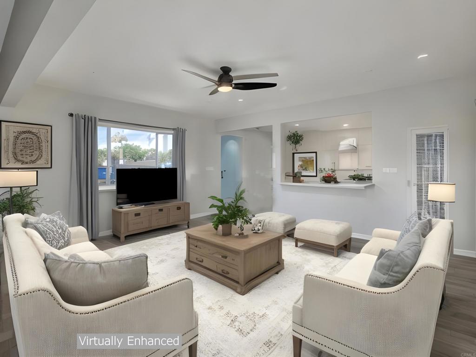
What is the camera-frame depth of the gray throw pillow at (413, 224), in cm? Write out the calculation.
Edges: (402, 227), (432, 227)
Actual span across the line of sight: about 26.7 cm
Span in pixels = 432 - 402 = 30 px
Focal length: about 250 px
Distance = focal length * actual span / span in pixels = 250 * 26.7 / 30 = 222.5 cm
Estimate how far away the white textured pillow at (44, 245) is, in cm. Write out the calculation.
Edges: (26, 228), (59, 255)
Actual span across the line of sight: about 29.9 cm
Span in pixels = sqrt((59 - 26)^2 + (255 - 228)^2) = 43 px
Distance = focal length * actual span / span in pixels = 250 * 29.9 / 43 = 173.8 cm
